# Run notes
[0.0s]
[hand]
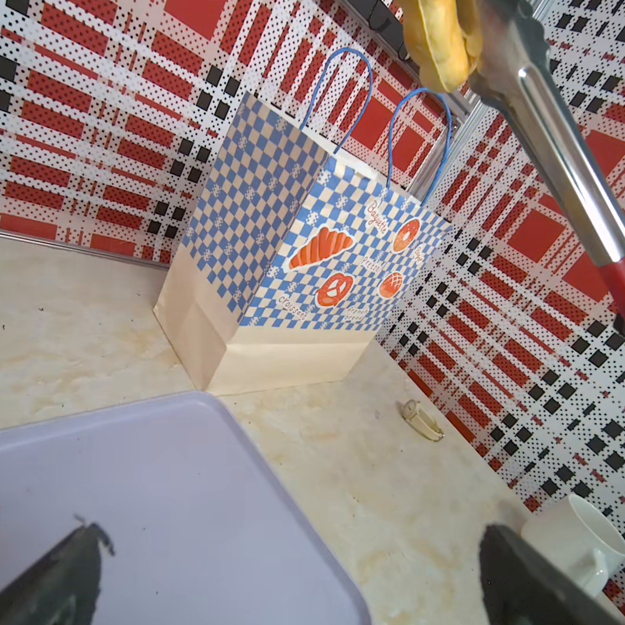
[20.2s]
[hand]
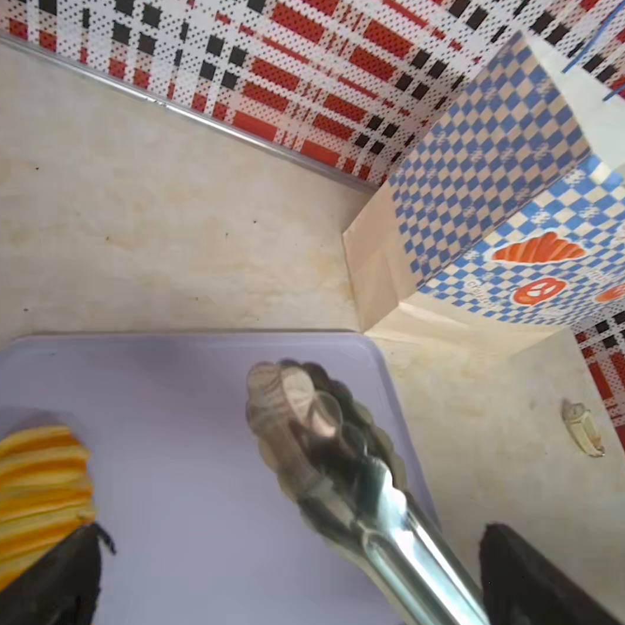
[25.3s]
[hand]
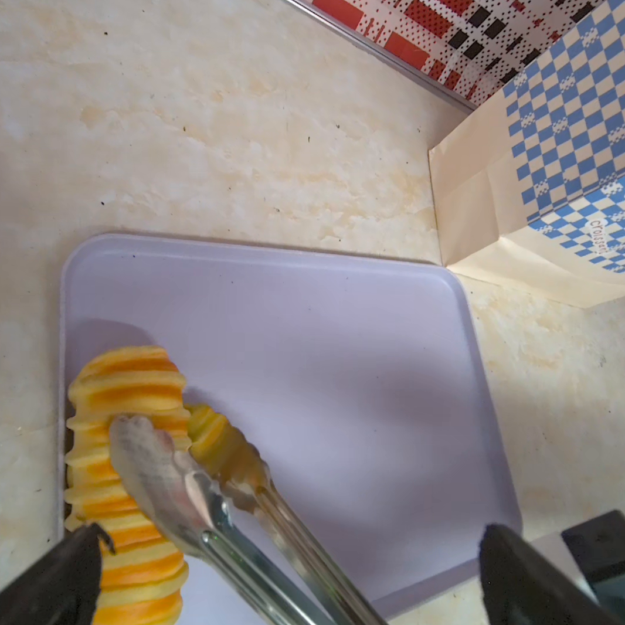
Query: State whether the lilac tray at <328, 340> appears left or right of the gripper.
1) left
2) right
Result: 2
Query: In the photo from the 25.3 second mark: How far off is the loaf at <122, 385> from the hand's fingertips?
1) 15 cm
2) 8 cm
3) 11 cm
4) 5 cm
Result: 1
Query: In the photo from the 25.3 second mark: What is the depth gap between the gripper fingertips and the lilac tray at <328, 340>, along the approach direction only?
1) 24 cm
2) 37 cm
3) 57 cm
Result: 1
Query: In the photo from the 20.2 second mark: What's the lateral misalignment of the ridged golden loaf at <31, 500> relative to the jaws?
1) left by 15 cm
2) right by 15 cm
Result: 1
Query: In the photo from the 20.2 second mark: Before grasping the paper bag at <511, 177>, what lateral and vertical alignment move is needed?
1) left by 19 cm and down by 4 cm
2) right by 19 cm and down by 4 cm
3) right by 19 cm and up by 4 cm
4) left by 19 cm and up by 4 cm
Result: 3
